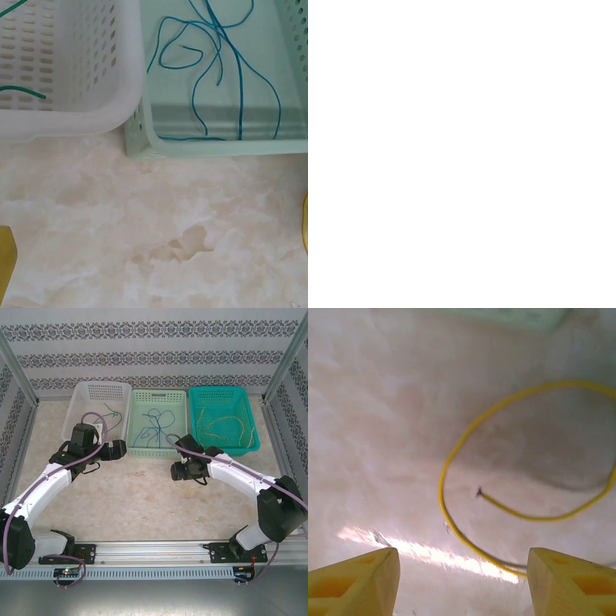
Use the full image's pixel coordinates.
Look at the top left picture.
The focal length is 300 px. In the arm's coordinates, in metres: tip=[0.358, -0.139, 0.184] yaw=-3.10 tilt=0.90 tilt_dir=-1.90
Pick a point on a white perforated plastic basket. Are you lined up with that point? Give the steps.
White perforated plastic basket: pixel (114, 62)
Going straight down, the gripper lands at: (77, 245)
Offset right in the picture ≈ -0.003 m
Offset up in the picture ≈ 0.110 m
Picture right, in the arm's axes = (cos(yaw), sin(yaw)) = (cos(-3.10), sin(-3.10)) = (-0.999, -0.042)
Picture up, in the arm's axes = (-sin(yaw), cos(yaw)) = (0.042, -0.999)
Move = offset right × picture right + offset up × picture up = -0.003 × (-0.999, -0.042) + 0.110 × (0.042, -0.999) = (0.008, -0.110) m
Target = tip + move = (0.358, -0.139) + (0.008, -0.110) = (0.366, -0.249) m
Distance to move = √(0.008² + (-0.110)²) = 0.110 m
Lined up (within 0.02 m)? 0.110 ≥ 0.02, so no
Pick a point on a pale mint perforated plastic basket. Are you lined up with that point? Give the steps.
Pale mint perforated plastic basket: pixel (267, 142)
Going straight down, the gripper lands at: (77, 245)
Offset right in the picture ≈ 0.124 m
Offset up in the picture ≈ 0.077 m
Picture right, in the arm's axes = (cos(yaw), sin(yaw)) = (cos(-3.10), sin(-3.10)) = (-0.999, -0.042)
Picture up, in the arm's axes = (-sin(yaw), cos(yaw)) = (0.042, -0.999)
Move = offset right × picture right + offset up × picture up = 0.124 × (-0.999, -0.042) + 0.077 × (0.042, -0.999) = (-0.121, -0.082) m
Target = tip + move = (0.358, -0.139) + (-0.121, -0.082) = (0.237, -0.221) m
Distance to move = √((-0.121)² + (-0.082)²) = 0.146 m
Lined up (within 0.02 m)? 0.146 ≥ 0.02, so no
